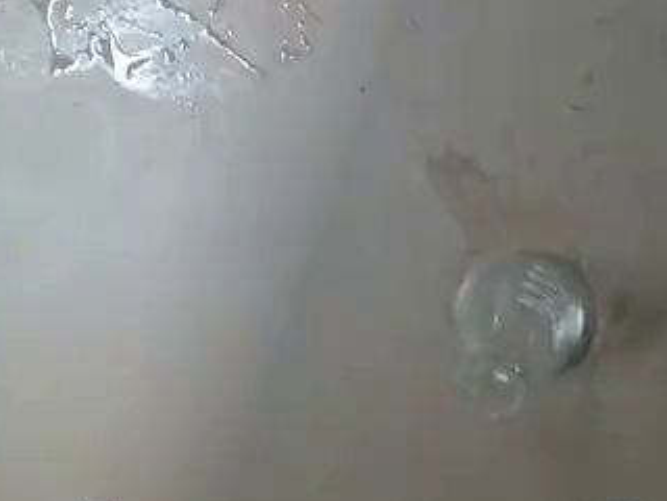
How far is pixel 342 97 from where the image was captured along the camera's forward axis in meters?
0.555

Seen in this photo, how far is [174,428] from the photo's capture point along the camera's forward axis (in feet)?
2.126

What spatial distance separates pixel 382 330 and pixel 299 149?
141mm

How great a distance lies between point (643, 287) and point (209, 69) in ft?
1.100

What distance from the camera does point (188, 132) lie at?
1.959ft

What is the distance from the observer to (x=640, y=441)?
53.1cm

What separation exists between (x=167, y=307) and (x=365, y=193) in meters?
0.183

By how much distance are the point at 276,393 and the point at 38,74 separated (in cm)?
30.0

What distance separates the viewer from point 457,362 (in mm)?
564

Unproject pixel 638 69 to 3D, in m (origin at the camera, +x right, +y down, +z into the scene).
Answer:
(0.192, -0.114, 0.489)

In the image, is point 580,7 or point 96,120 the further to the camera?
point 96,120

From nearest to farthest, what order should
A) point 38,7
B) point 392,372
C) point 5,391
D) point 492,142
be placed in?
point 492,142
point 392,372
point 38,7
point 5,391

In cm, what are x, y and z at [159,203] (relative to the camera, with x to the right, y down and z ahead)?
(-12.8, -3.5, 61.5)

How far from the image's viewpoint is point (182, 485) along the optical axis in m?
0.656

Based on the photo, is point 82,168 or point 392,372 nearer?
point 392,372

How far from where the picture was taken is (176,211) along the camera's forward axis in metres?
0.612

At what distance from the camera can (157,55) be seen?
0.594 m

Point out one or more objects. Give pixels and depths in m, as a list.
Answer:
- flask [524,314]: 0.540 m
